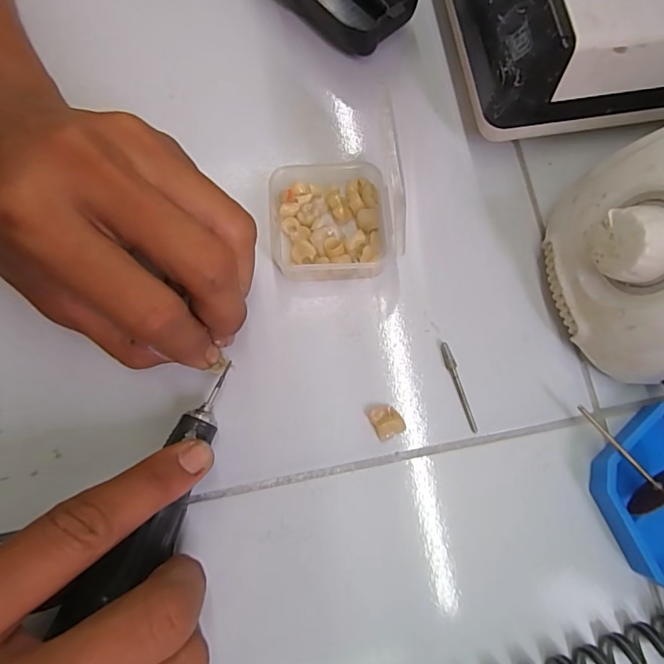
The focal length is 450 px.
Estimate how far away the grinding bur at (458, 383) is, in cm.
21.1
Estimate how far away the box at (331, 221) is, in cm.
21.9
